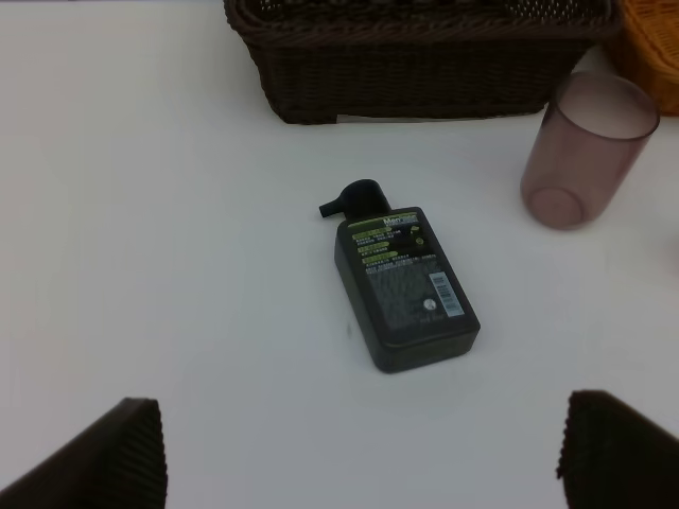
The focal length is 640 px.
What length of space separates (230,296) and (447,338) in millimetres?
146

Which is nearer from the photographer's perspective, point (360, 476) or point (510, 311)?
point (360, 476)

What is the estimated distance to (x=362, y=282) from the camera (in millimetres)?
396

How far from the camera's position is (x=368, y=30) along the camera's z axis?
1.466 feet

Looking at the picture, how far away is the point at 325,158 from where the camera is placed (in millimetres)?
514

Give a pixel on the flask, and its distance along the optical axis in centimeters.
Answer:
[403, 283], 39.7 centimeters

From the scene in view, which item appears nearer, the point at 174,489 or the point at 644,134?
the point at 174,489

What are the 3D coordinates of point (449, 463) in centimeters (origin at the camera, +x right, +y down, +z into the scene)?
(6.0, 11.8, 36.8)

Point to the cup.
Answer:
[587,150]

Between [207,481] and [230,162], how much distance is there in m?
0.249

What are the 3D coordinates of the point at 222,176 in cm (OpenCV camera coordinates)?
(-9.4, -6.2, 49.5)

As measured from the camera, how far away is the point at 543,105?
54.1 centimetres

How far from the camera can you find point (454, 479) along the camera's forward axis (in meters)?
0.362

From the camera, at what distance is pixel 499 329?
0.425m

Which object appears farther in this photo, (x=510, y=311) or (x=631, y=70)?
(x=631, y=70)

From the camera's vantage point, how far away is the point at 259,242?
45.8 centimetres

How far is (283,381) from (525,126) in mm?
312

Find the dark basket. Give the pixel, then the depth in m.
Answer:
[424, 64], 0.484 m

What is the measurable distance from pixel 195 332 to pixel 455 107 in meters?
0.281

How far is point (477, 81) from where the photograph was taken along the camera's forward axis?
0.506 metres
